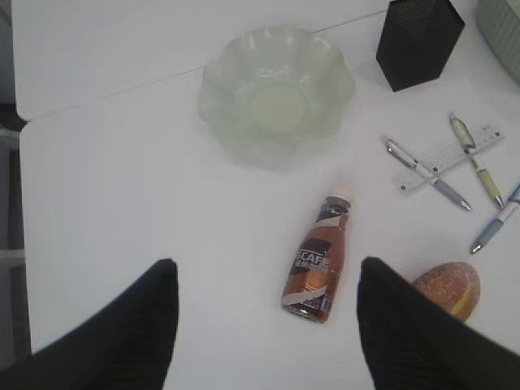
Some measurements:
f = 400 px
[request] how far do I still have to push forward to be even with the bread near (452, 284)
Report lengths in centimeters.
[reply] ~26.0 centimeters.
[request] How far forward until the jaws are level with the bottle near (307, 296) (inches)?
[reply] ~10.5 inches.
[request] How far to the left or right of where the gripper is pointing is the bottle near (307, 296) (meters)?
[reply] Right by 0.048 meters.
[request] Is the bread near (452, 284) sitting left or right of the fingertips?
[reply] Right.
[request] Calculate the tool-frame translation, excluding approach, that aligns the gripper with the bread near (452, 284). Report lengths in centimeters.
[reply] Right by 19.9 centimeters, then down by 18.2 centimeters.
